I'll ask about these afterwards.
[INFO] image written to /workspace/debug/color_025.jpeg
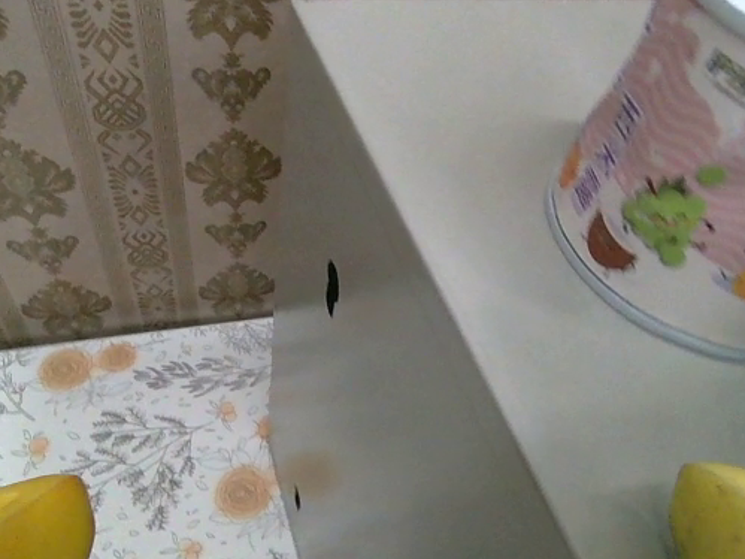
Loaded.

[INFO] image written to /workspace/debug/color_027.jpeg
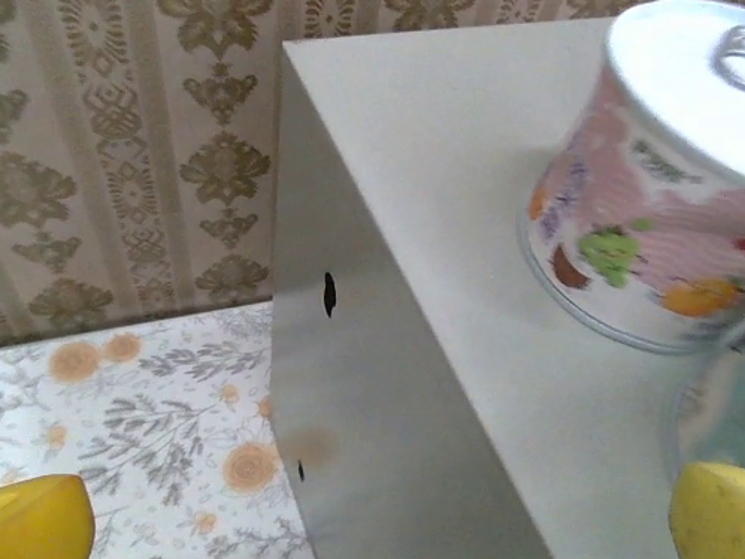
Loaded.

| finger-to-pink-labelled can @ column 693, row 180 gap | 9.0 centimetres |
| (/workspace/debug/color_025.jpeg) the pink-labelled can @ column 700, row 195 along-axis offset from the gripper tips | 3.2 centimetres |
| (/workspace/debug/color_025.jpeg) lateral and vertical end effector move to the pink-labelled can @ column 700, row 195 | right: 5.8 centimetres, up: 4.1 centimetres |
